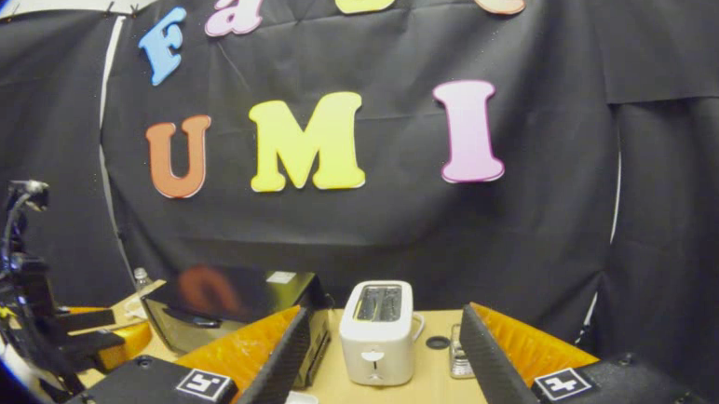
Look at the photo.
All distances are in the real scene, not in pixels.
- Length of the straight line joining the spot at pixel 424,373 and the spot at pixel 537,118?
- 76.3 cm
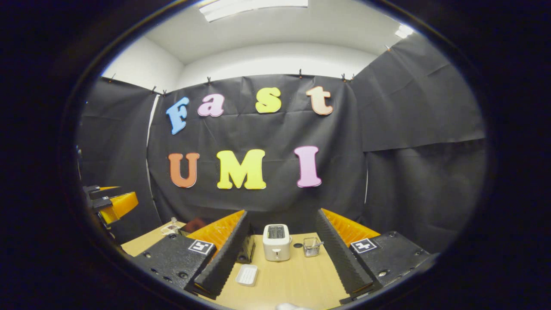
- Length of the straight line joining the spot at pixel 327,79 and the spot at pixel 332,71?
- 17.5 cm
